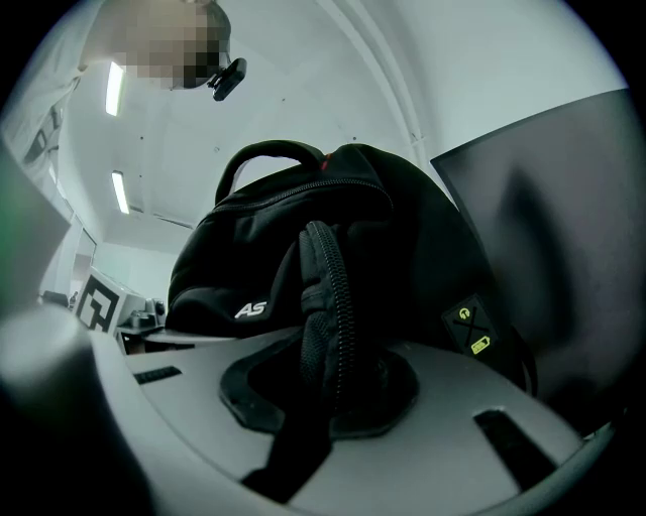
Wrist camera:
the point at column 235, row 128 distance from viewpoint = 1.62 m
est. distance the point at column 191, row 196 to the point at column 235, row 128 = 1.89 m
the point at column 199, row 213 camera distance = 3.05 m
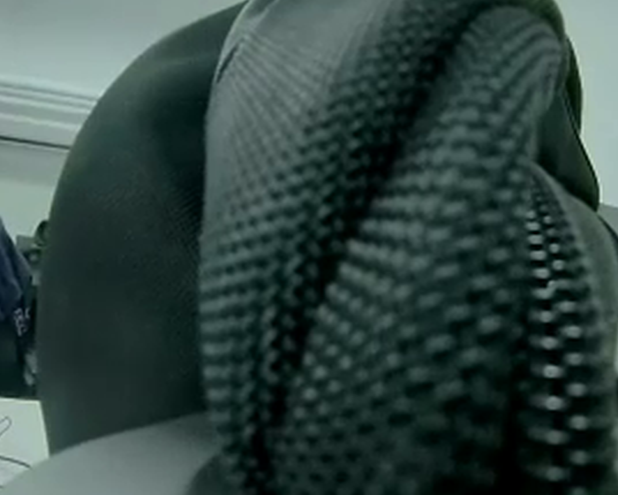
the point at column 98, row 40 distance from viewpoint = 2.33 m
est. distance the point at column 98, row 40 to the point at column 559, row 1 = 3.05 m
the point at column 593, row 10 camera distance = 0.77 m
